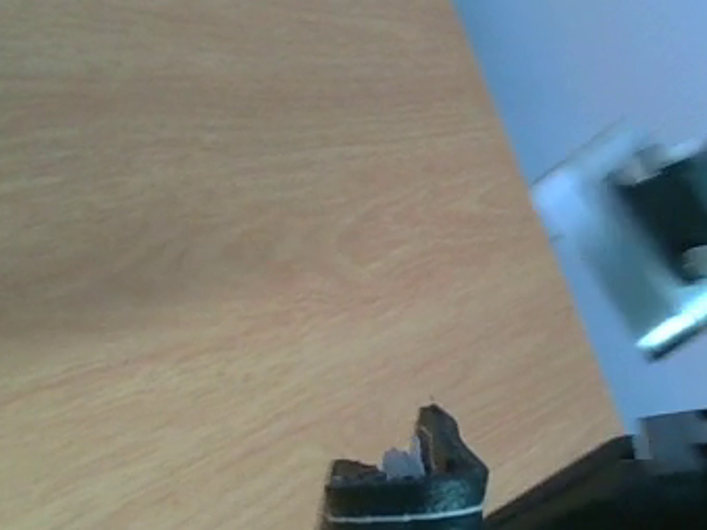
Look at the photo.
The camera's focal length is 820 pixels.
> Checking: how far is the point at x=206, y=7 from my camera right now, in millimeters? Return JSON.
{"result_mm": 462}
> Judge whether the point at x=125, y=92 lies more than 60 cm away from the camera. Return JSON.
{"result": false}
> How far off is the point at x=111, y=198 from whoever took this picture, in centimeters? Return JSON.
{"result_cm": 38.2}
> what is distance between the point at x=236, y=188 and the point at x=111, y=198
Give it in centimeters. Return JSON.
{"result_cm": 7.1}
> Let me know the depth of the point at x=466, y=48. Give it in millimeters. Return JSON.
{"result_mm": 625}
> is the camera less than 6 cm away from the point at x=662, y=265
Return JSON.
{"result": false}
